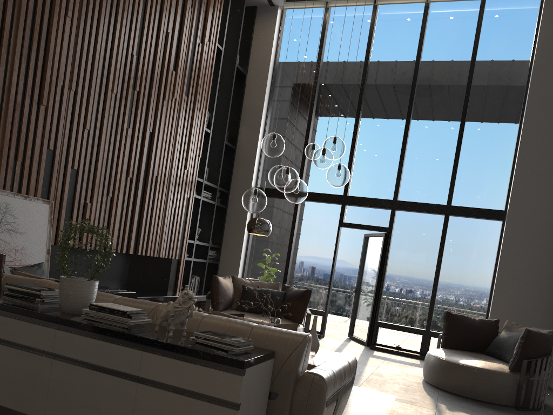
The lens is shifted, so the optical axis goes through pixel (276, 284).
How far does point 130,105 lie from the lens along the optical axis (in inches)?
226

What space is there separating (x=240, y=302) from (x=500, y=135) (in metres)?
4.86

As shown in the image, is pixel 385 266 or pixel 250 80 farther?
pixel 250 80

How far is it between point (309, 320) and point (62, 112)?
3.88 m

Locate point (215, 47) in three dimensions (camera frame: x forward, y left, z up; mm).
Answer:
(7250, 932, 3636)

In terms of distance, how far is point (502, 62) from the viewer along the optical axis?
7.45 meters

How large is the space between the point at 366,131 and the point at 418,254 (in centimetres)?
233

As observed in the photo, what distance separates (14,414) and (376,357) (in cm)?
530

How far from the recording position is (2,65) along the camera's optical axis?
4138 millimetres

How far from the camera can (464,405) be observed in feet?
16.4

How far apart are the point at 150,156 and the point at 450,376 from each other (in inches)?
182

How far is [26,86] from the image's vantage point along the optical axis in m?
4.40

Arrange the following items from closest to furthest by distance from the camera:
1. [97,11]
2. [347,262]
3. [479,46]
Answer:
1. [97,11]
2. [479,46]
3. [347,262]

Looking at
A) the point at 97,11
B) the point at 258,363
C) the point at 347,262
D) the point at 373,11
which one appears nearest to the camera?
the point at 258,363

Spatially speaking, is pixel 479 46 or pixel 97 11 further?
pixel 479 46

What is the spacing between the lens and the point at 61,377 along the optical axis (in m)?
2.59

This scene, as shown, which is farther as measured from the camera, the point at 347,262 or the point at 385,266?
the point at 347,262

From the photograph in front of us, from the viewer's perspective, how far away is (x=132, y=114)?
578 centimetres

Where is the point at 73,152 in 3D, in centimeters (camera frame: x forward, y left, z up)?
(505, 217, 141)

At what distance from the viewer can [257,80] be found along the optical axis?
863 centimetres

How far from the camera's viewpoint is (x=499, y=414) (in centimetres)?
482

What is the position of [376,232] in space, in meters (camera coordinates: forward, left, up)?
(25.55, -5.39, 2.83)

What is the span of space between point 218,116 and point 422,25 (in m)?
3.70
